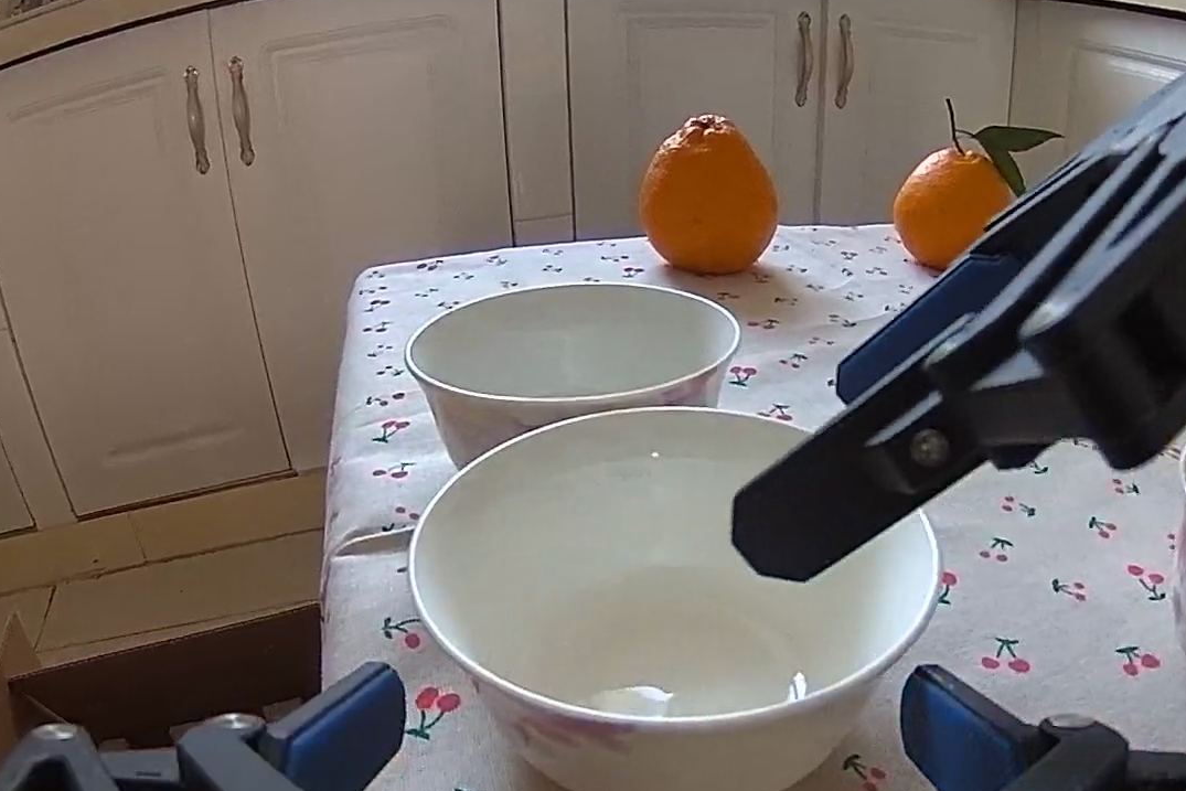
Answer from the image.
How wide does the hand have to open to take the orange at (709, 207) (inches)? Roughly is fine.
3 inches
At what distance from the camera does the orange at (709, 207) appear?
1. 27 inches 2. 18 inches
2
Please report the distance between the lens and the small white bowl at (513, 362).
1. 20 inches 2. 12 inches
2
